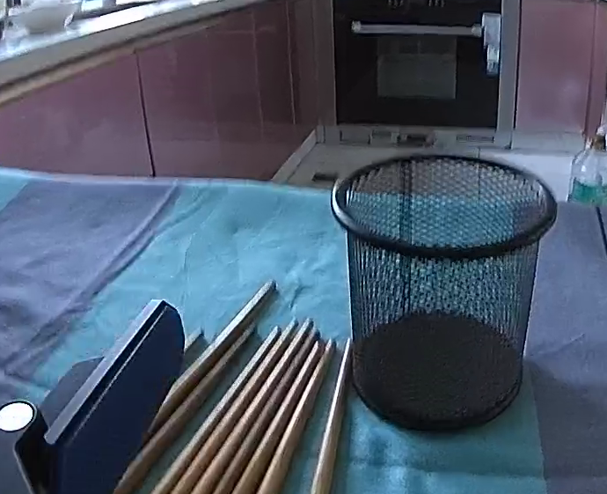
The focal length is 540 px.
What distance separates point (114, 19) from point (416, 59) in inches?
57.80

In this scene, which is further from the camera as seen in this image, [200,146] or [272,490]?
[200,146]

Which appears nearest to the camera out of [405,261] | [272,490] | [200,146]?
[405,261]

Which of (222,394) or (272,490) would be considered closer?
(272,490)

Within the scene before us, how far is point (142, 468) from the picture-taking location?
0.692 feet

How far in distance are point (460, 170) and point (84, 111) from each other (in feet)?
2.92

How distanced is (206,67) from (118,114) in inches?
17.06

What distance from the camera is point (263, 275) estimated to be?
335 millimetres

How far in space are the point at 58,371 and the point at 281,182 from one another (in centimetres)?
187.0

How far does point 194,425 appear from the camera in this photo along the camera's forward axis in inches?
9.28

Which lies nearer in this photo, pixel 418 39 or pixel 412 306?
pixel 412 306

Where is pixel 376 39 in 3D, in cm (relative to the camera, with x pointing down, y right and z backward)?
(-88.9, 30.0, -218.3)

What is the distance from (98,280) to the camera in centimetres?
33.8

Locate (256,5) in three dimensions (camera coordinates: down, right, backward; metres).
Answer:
(-0.793, -0.178, -1.677)

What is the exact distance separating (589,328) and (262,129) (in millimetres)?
1706

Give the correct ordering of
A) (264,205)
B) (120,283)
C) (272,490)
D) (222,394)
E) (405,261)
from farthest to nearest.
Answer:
(264,205)
(120,283)
(222,394)
(272,490)
(405,261)

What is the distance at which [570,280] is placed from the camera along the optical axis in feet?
0.95

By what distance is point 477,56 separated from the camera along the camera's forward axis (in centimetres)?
209.5

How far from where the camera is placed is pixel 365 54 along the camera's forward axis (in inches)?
87.93

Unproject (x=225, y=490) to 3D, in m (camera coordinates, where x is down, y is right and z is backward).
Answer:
(0.098, -0.034, -0.201)

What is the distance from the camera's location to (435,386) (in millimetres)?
206

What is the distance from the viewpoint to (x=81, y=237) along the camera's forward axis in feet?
1.27

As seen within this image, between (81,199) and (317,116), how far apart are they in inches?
82.67
